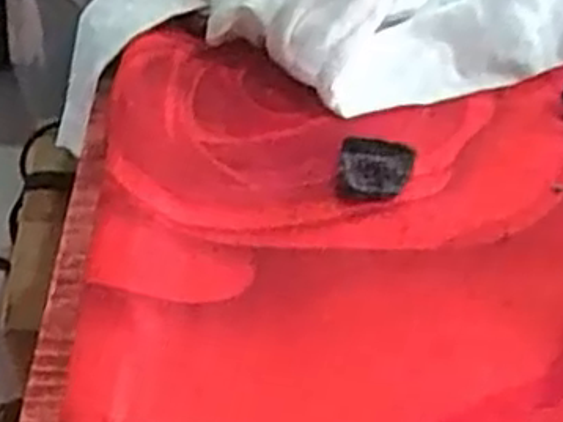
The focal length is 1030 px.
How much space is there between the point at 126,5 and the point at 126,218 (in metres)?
0.149

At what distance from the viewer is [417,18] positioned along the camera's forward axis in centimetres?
40.5

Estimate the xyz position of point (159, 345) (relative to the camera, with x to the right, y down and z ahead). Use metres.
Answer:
(-0.035, 0.038, 0.294)

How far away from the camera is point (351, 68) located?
362mm

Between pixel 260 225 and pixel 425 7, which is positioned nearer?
pixel 260 225

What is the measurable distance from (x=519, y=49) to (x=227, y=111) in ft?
0.373

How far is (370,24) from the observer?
1.206ft

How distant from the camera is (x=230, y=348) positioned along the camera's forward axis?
289 millimetres

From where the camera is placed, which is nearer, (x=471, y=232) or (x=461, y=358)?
(x=461, y=358)

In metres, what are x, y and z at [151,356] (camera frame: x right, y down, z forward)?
(-0.037, 0.041, 0.291)

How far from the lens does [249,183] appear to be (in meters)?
0.348

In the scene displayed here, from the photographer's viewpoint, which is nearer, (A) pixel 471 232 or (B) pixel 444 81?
(A) pixel 471 232

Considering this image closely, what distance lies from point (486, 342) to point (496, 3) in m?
0.161

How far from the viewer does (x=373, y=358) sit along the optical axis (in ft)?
0.919

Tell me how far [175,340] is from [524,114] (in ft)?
0.522

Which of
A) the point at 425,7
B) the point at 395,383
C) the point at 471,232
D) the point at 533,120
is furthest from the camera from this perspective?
the point at 425,7

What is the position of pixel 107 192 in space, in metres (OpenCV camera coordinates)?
(-0.059, -0.006, 0.346)

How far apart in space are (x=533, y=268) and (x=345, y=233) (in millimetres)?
58

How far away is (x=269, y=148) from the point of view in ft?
1.188

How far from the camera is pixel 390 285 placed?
0.997 feet

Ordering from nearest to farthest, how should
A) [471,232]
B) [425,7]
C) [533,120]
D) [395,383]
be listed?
[395,383]
[471,232]
[533,120]
[425,7]

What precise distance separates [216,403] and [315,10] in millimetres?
158

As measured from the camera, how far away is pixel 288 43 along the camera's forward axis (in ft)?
1.200
